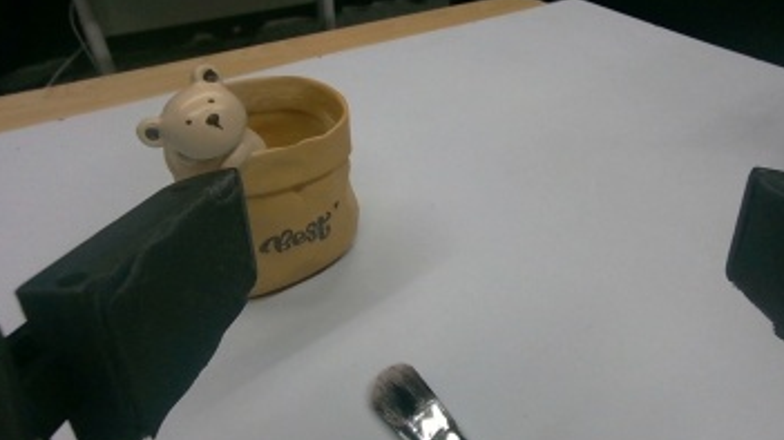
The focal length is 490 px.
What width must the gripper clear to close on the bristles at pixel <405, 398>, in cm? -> Around 2.0 centimetres across.
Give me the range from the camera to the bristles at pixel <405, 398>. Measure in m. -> Roughly 0.190 metres from the viewpoint.
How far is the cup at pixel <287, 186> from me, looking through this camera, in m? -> 0.197 metres, roughly.
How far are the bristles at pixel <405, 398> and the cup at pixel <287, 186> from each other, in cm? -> Looks like 9.7 centimetres.
